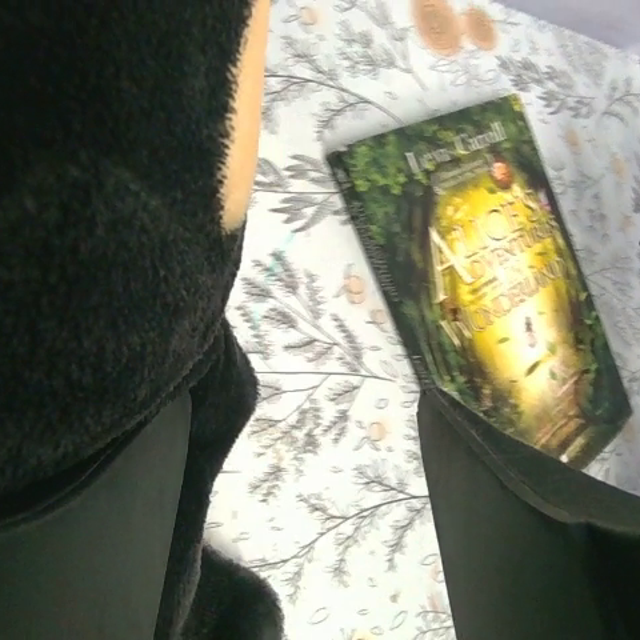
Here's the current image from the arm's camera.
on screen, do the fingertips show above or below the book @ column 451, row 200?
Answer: below
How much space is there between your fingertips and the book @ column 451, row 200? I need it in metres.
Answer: 0.180 m
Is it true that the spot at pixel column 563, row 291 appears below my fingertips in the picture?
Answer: no
